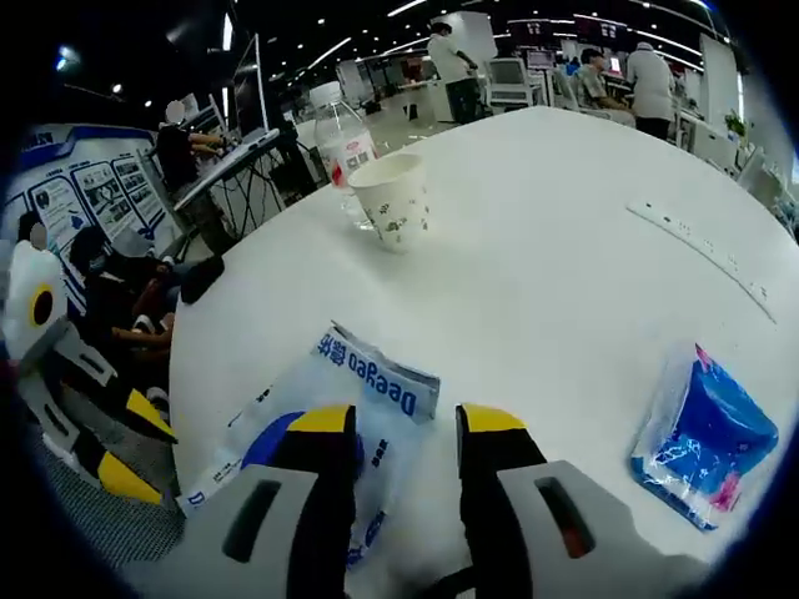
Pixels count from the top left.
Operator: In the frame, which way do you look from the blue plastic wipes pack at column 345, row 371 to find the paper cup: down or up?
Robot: up
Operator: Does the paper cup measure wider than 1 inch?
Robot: yes
